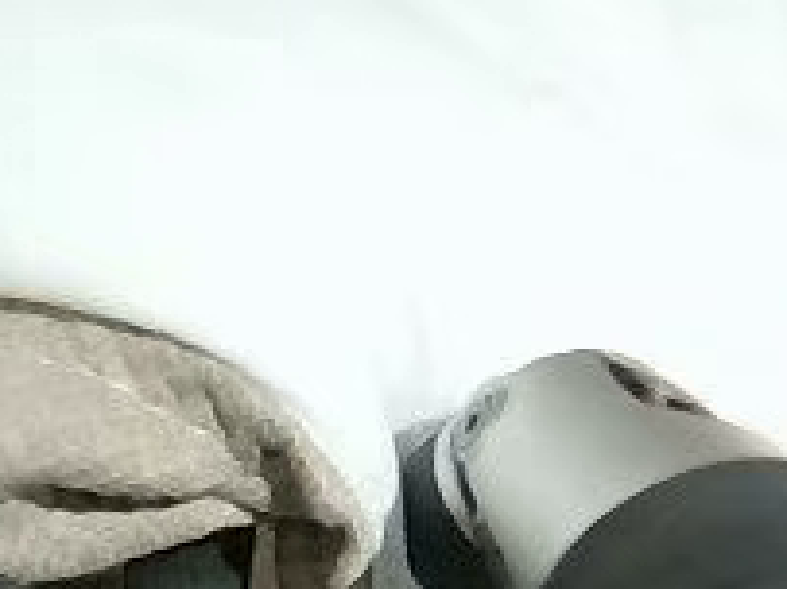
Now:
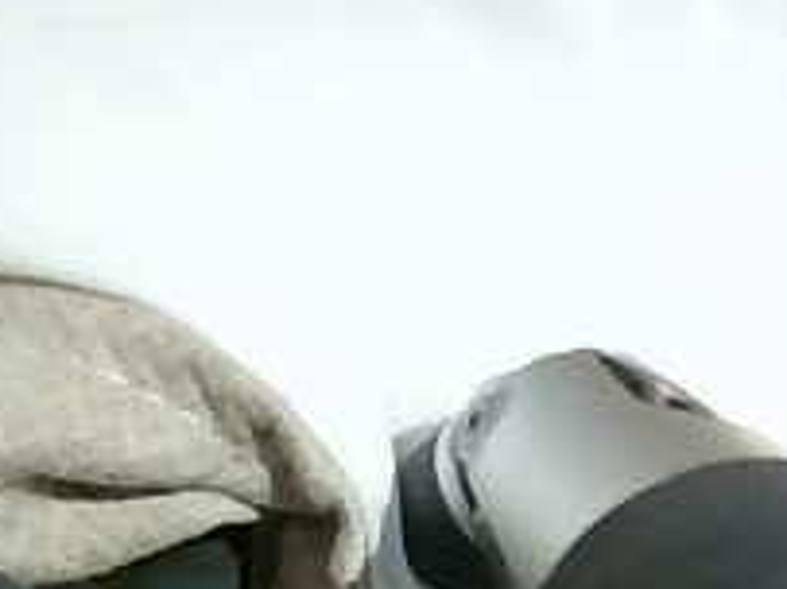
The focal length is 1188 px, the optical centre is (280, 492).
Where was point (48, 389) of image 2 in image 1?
moved
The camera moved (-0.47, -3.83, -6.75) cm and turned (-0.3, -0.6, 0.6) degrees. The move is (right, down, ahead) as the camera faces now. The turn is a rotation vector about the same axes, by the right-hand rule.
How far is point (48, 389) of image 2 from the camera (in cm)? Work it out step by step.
Same point in image 1: it moved, so can't triangulate
Depth by eye ≈ 11.7 cm
